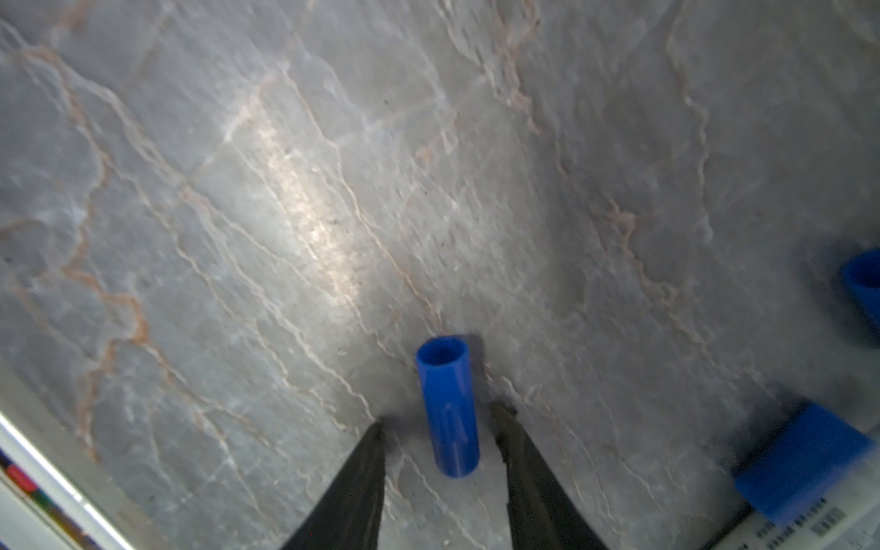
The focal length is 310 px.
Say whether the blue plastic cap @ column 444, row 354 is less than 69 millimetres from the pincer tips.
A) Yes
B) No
A)
